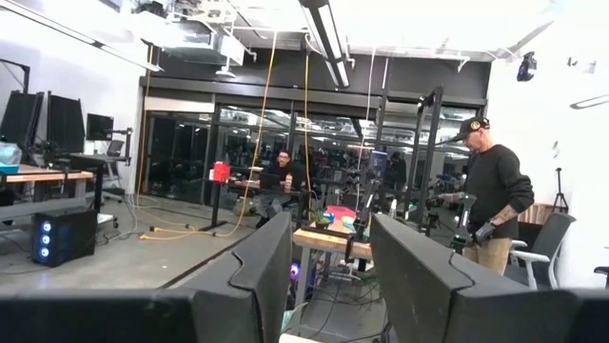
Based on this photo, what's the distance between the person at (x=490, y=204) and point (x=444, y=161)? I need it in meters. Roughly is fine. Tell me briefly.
About 2.8 m, straight-line.
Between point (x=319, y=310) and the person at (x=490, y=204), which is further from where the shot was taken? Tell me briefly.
point (x=319, y=310)
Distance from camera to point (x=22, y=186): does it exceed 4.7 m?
no
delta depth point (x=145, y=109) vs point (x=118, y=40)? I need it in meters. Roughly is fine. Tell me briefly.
Estimated 1.2 m.
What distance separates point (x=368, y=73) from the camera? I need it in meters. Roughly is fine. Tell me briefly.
4.9 m or so.
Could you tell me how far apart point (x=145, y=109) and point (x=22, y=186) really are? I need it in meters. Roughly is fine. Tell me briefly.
Roughly 3.1 m in a straight line.
